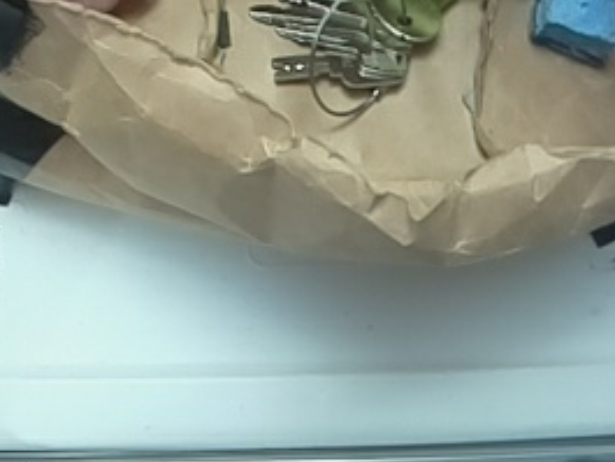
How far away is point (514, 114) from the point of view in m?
0.30

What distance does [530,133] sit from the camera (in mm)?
298

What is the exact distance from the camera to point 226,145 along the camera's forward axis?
16.6 cm

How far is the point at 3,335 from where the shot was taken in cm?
27.3

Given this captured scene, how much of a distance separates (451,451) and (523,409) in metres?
0.03

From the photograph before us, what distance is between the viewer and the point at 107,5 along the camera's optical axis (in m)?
0.27

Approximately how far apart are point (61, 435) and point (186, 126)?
15.7cm

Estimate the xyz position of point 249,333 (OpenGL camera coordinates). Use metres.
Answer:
(-0.021, -0.038, -0.283)

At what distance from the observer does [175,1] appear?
0.29m

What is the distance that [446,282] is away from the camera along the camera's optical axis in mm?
292

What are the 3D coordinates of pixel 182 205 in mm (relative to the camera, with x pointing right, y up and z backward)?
(-30, 6, -188)

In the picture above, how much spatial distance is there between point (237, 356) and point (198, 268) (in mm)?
36

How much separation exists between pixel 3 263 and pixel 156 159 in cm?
12.9

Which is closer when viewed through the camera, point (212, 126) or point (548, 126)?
point (212, 126)

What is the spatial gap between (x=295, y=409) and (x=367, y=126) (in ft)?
0.36

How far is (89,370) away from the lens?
0.28 meters

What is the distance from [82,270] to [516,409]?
0.555 ft

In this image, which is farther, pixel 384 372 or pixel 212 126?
pixel 384 372

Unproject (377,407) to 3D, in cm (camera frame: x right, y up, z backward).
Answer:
(2.6, -6.5, -28.5)

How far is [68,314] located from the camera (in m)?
0.28

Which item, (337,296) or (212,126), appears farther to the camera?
(337,296)
